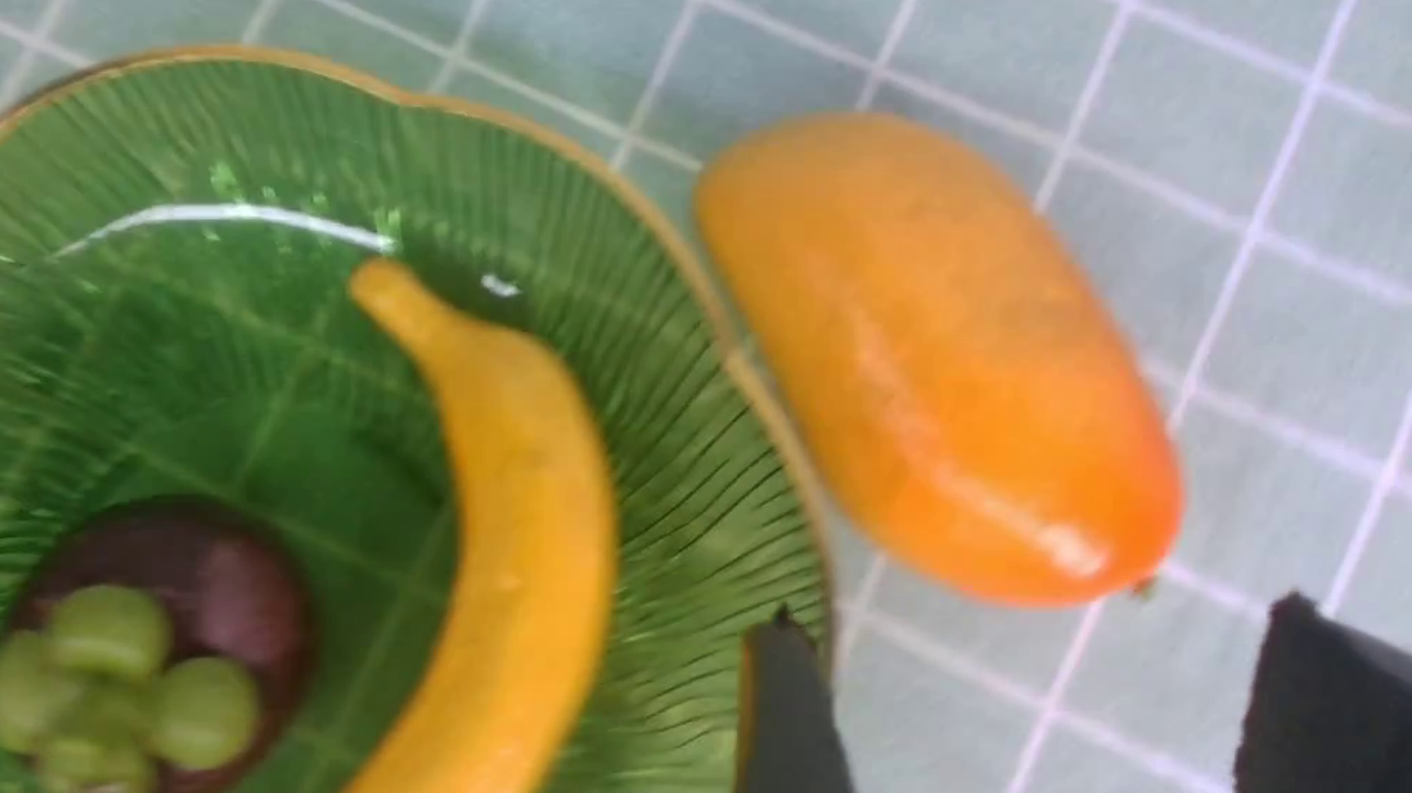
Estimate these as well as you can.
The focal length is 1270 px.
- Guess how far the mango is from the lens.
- Roughly 25.8 centimetres.
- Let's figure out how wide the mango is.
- Maybe 6.6 centimetres.
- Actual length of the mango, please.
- Looks like 11.4 centimetres.
